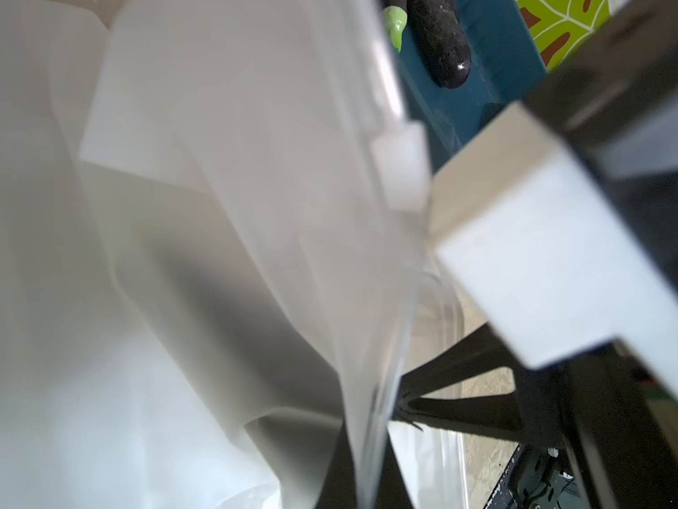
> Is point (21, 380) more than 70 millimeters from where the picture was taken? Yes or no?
yes
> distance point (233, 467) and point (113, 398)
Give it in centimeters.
7.2 centimeters
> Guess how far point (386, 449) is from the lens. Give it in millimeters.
73 millimeters
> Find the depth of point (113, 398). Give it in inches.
6.2 inches
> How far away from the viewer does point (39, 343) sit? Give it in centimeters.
14.7 centimeters
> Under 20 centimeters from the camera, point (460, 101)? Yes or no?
no
